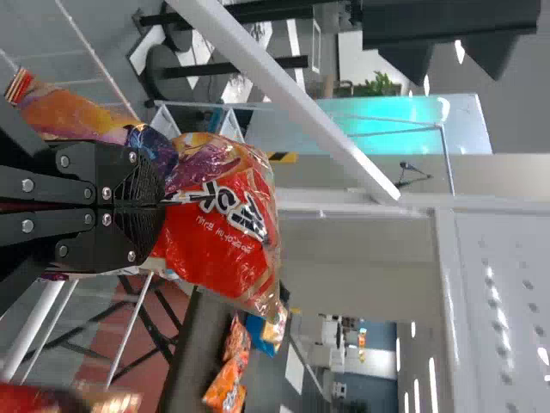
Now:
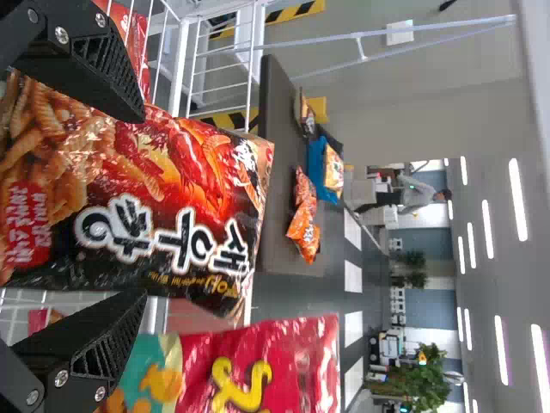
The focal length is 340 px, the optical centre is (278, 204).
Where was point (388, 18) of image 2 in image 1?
[347, 182]
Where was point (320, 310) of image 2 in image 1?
out of view
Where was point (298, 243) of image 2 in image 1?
[215, 410]
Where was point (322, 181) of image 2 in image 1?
[260, 333]
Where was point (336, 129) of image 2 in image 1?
[289, 274]
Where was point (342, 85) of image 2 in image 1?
[299, 234]
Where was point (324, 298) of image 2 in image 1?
out of view
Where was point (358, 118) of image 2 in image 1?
[310, 268]
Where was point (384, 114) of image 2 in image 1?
[335, 270]
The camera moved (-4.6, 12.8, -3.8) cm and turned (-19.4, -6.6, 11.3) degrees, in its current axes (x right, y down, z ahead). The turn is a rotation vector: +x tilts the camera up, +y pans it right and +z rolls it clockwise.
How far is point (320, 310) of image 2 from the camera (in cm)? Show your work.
In image 1: out of view, so can't triangulate
Depth ~ 437.6 cm
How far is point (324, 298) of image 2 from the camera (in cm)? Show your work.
In image 1: out of view, so can't triangulate
Depth ~ 458.9 cm
